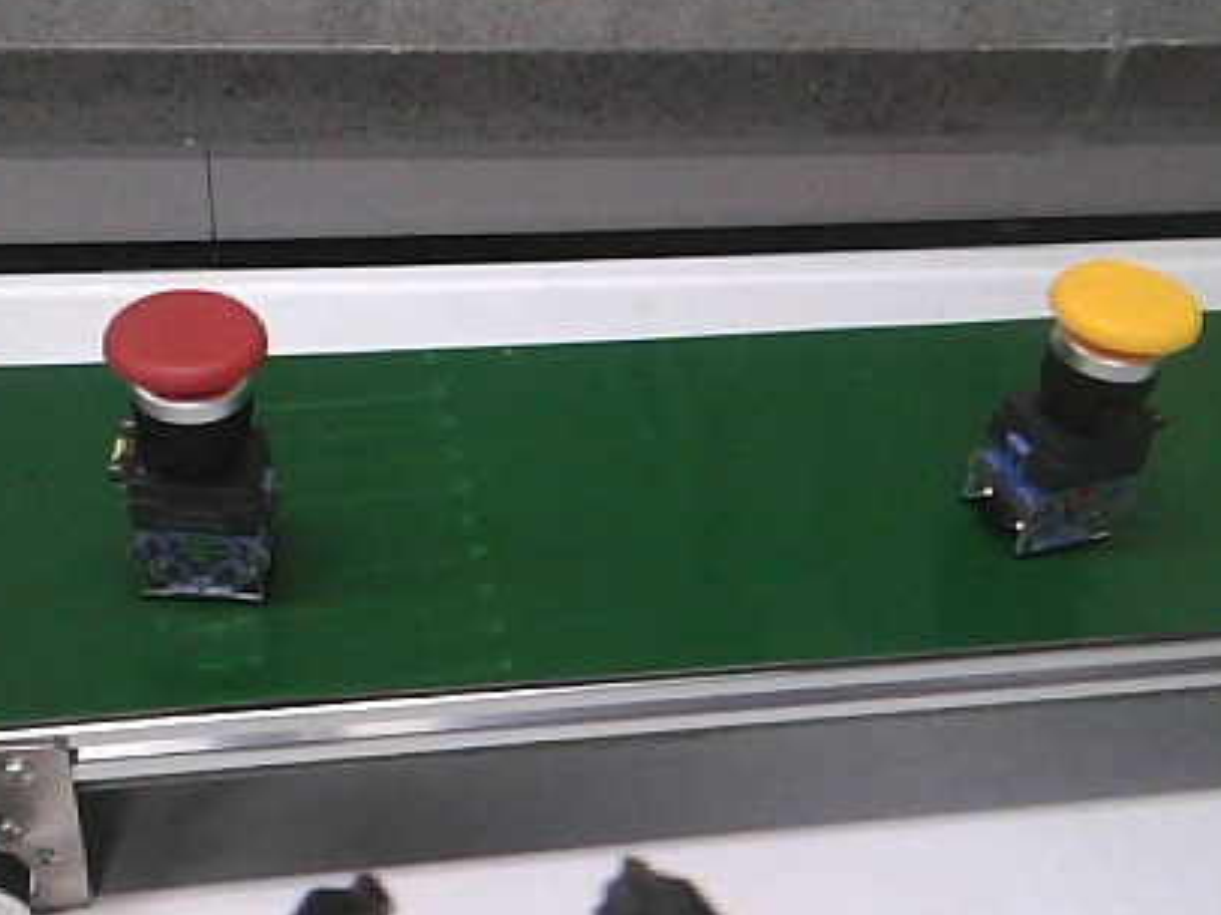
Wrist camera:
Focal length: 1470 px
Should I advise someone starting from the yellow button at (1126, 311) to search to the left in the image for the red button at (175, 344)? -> yes
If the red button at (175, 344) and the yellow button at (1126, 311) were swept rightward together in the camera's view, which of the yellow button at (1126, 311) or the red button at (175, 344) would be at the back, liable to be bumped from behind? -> the red button
